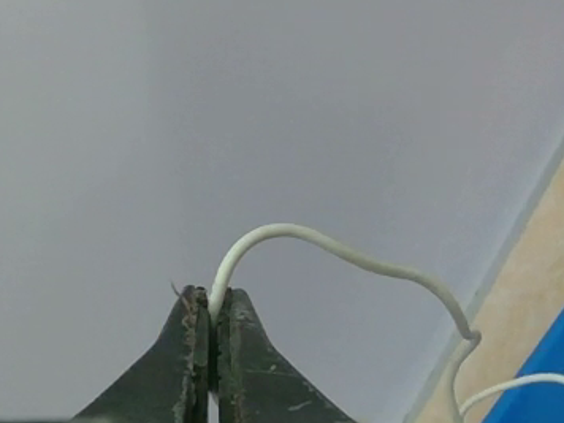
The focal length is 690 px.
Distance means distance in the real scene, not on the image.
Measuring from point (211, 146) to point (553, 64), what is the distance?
1.433 feet

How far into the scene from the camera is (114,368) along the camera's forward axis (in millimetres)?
627

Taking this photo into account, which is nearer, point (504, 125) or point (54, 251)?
point (54, 251)

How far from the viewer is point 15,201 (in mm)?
567

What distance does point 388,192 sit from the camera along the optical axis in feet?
2.44

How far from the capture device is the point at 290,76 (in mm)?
673

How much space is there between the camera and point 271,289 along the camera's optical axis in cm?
69.4

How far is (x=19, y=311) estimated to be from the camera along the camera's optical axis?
58.0cm

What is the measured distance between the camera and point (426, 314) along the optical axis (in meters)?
0.79

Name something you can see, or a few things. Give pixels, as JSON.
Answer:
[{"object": "white cable", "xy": [328, 246]}]

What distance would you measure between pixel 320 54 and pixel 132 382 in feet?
2.04

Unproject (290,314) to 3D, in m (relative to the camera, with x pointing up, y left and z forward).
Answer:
(-0.106, -0.007, 0.707)

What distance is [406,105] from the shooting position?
2.425ft

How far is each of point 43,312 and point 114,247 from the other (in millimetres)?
85

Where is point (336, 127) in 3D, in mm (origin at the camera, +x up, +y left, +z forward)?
(85, -54, 704)

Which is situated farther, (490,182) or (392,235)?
(490,182)

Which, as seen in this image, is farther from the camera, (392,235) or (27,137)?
(392,235)

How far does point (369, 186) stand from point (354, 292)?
114 mm
